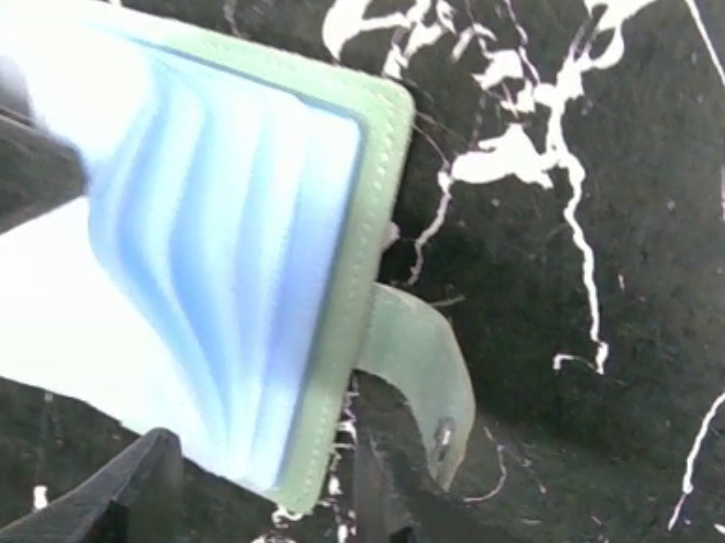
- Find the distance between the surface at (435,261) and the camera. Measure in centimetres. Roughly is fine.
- 17 cm
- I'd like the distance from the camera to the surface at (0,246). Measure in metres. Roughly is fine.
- 0.20 m
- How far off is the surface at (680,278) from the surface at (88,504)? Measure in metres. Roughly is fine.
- 0.12 m
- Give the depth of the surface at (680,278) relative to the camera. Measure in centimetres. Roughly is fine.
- 16 cm
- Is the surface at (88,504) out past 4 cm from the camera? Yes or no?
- yes
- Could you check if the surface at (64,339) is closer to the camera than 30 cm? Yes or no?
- yes
